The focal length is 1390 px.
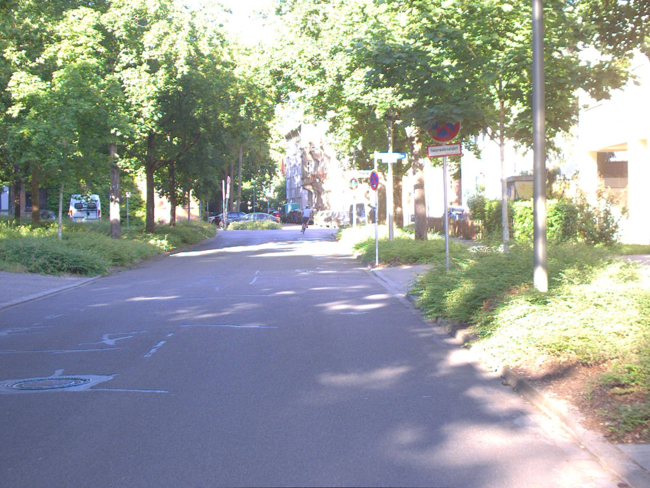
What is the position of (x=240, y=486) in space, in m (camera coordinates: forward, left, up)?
(8.00, 0.48, -1.38)

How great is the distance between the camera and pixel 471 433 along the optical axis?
9.85m

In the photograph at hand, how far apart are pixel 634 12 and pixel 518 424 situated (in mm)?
8613

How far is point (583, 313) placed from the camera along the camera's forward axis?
13.5 meters

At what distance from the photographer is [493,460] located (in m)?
8.84

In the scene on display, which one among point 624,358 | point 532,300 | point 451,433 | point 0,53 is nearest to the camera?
point 451,433

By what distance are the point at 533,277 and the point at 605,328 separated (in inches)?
197

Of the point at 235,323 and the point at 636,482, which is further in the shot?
the point at 235,323

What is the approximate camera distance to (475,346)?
15297 millimetres

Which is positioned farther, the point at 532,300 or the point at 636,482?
the point at 532,300

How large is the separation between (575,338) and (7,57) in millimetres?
35444

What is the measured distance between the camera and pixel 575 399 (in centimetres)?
1055

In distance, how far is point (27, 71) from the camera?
4441cm

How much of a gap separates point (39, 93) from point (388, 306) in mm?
19562

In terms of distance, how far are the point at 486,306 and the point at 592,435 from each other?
26.7ft

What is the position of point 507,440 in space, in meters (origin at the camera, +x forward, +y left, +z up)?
(9.53, -1.25, -1.33)

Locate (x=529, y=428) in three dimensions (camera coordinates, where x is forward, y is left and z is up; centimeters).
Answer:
(1005, -148, -132)

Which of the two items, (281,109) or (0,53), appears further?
(281,109)

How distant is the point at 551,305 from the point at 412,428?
4774mm

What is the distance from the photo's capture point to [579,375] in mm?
11717

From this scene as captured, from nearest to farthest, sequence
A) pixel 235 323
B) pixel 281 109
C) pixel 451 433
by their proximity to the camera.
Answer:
pixel 451 433
pixel 235 323
pixel 281 109

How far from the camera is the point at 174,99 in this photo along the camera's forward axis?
2332 inches

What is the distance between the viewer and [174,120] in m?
60.1
